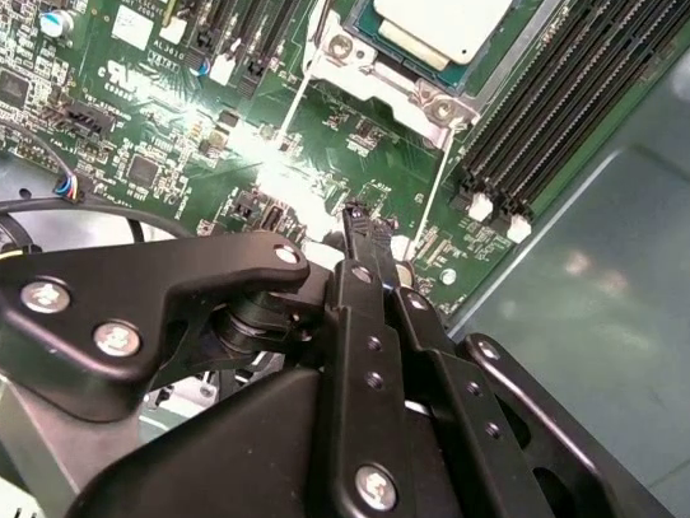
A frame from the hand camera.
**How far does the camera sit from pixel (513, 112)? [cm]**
Looks like 20.2 centimetres.

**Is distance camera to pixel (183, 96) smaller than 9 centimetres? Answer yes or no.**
no

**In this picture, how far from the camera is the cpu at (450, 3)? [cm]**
Maybe 17.7 centimetres.

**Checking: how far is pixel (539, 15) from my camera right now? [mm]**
The camera is 186 millimetres from pixel (539, 15).

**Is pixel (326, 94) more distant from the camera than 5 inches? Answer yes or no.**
yes

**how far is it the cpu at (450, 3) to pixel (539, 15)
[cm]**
About 3.5 centimetres.

